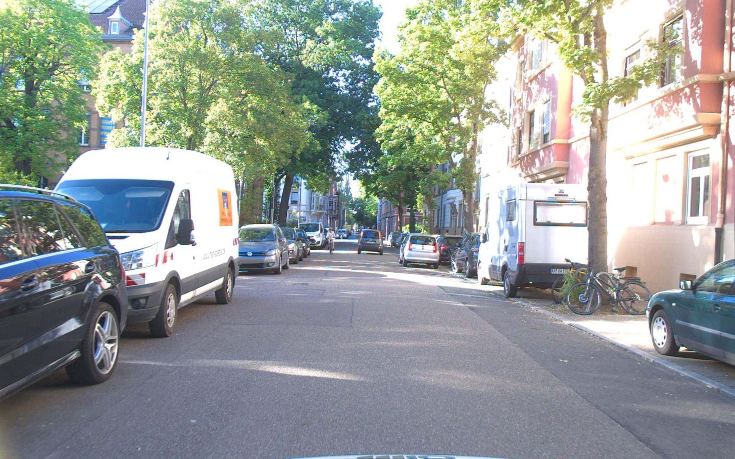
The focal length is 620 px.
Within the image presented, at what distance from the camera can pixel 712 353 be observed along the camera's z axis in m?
7.72

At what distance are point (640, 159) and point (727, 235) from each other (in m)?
4.86

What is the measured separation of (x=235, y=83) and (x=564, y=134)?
12.9 meters

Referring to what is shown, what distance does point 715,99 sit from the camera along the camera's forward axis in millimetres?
13856

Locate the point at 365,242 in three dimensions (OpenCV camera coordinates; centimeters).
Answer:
(-52, 101, 3839)

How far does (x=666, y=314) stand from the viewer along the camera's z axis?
877 cm

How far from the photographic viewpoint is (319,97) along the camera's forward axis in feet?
184

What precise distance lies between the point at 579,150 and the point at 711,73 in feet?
29.6

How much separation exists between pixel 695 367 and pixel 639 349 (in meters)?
1.21

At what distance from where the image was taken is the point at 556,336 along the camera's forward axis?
10083 millimetres

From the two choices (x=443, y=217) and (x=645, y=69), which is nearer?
(x=645, y=69)

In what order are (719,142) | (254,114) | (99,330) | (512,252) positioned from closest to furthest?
(99,330)
(719,142)
(512,252)
(254,114)

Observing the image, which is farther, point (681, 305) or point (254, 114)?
point (254, 114)

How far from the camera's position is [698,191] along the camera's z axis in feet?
50.9

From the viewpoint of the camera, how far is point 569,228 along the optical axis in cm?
1523

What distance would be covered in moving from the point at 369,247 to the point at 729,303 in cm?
3130

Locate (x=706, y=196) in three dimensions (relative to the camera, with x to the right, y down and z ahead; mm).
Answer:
(7969, -679, 14789)

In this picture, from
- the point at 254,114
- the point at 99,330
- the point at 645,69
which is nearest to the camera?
the point at 99,330

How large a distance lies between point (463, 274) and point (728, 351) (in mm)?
16617

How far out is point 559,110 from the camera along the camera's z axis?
23774 mm

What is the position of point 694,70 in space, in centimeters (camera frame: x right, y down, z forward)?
(734, -339, 1415)

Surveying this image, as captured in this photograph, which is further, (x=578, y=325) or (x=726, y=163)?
(x=726, y=163)

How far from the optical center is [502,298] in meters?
15.9
